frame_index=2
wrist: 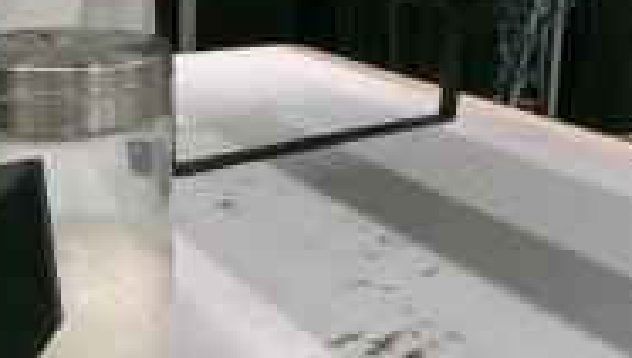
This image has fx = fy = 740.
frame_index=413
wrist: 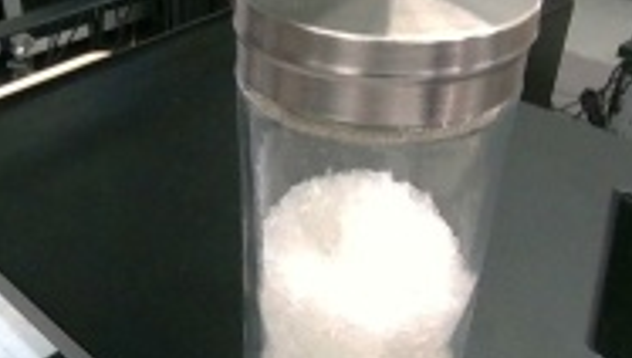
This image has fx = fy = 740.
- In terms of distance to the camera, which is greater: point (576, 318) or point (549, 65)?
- point (549, 65)
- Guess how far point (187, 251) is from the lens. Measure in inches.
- 8.6 inches
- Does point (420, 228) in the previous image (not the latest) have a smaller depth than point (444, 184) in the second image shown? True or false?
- false
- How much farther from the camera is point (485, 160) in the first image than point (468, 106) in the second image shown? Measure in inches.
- 12.1 inches
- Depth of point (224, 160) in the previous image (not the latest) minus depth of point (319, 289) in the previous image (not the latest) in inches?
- 4.5 inches
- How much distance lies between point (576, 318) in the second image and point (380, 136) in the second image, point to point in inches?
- 4.6 inches
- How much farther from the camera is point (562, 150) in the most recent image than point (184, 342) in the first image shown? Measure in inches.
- 1.6 inches
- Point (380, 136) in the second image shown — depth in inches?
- 4.4 inches
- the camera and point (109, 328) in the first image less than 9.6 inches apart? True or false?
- true
